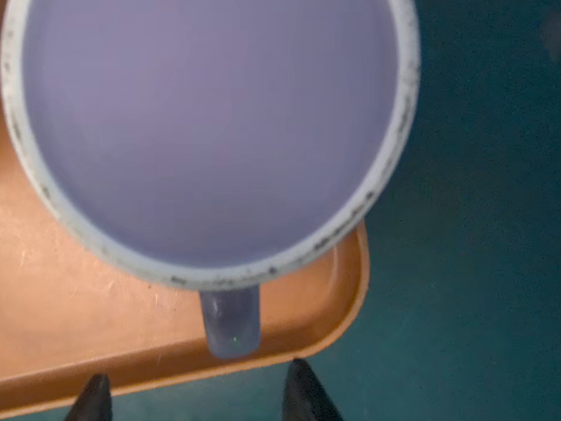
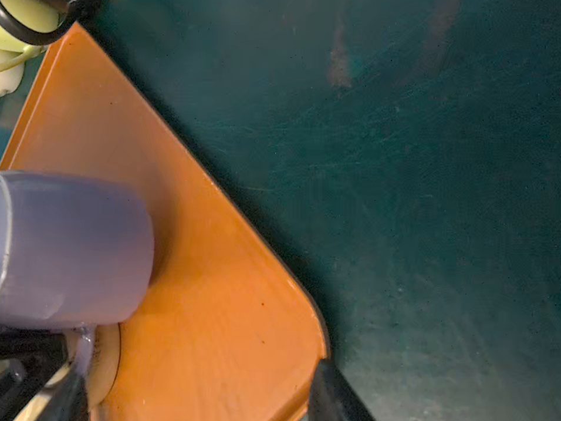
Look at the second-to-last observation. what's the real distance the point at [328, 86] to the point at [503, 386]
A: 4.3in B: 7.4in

B: 7.4in

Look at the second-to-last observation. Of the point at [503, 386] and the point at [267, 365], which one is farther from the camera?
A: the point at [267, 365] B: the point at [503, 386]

B: the point at [503, 386]

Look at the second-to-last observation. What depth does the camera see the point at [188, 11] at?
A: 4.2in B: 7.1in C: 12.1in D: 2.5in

D: 2.5in

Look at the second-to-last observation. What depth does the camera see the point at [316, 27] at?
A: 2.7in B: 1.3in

A: 2.7in

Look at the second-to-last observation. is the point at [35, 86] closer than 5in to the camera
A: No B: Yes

B: Yes

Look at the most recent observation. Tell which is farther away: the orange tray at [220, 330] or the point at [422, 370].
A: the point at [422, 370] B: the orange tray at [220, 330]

B: the orange tray at [220, 330]

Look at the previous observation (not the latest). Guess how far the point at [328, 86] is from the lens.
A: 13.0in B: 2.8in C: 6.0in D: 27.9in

B: 2.8in

